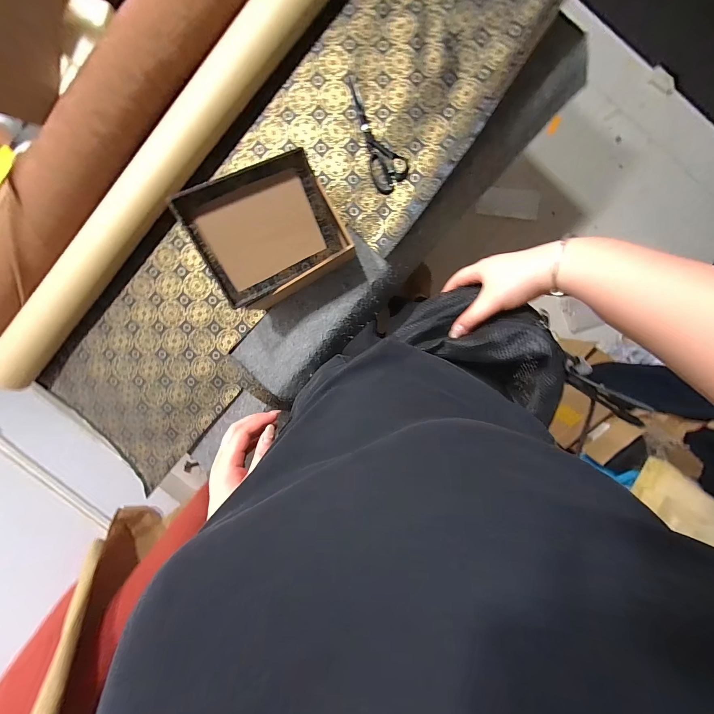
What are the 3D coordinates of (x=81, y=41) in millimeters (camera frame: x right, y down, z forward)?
(-554, -635, 628)

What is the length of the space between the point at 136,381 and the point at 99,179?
0.451 m

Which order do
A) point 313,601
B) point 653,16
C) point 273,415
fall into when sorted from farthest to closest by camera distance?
1. point 653,16
2. point 273,415
3. point 313,601

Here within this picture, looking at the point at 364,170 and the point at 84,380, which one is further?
the point at 84,380

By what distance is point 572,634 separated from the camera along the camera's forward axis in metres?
0.109

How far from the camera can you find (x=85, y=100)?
59.2cm

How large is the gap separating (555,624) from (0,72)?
1037 millimetres

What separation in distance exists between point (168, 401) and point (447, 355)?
723 mm

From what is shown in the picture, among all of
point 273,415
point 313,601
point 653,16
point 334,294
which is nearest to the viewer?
point 313,601

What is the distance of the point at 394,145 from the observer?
0.679 meters

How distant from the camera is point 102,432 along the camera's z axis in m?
0.833

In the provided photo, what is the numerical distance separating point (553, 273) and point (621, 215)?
59.15 inches

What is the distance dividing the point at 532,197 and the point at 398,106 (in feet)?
3.040

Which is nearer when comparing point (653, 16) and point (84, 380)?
point (84, 380)

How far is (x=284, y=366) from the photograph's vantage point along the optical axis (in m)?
0.762

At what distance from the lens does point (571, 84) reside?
68.2 centimetres

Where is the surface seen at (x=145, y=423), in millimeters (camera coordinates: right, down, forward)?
(-549, 172, 812)

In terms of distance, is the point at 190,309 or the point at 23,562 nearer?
the point at 190,309

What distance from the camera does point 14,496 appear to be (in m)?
1.223

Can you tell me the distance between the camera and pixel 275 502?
0.649ft

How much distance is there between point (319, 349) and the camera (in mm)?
760

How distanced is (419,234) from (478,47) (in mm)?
378

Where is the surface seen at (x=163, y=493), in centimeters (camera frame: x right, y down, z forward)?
(-93.0, 65.7, 150.4)
